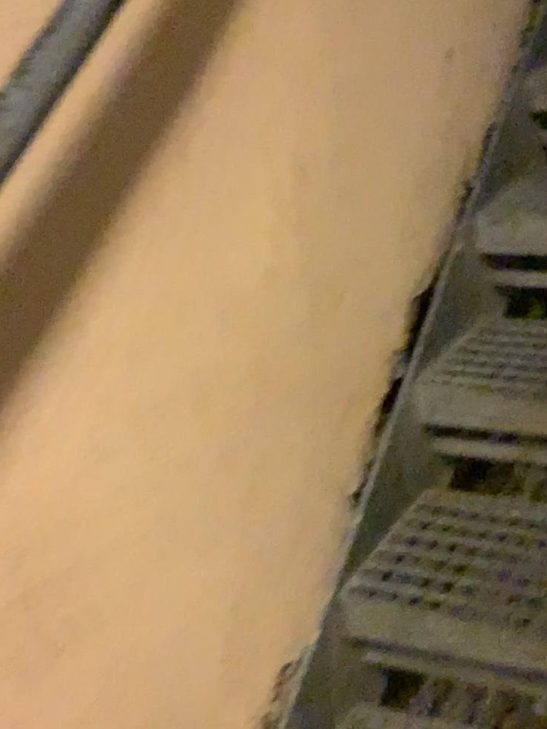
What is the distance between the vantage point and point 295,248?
58.8 inches

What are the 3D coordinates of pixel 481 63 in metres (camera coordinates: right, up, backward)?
(0.36, 0.52, -2.04)

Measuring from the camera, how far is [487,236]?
5.93 feet

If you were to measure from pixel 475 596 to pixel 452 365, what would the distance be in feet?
1.17

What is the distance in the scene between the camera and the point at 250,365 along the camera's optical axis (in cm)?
141

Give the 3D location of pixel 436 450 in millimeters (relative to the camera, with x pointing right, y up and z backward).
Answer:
(227, -120, -1666)

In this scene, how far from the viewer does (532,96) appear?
2038mm

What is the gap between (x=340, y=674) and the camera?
1.48 meters

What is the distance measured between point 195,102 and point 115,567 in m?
0.49

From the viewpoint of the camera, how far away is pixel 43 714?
3.65 feet

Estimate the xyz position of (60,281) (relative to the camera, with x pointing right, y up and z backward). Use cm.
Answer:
(-19, 7, -110)

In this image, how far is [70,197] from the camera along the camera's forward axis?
1.11 m

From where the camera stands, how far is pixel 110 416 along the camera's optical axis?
1168 mm

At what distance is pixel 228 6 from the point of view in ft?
4.36
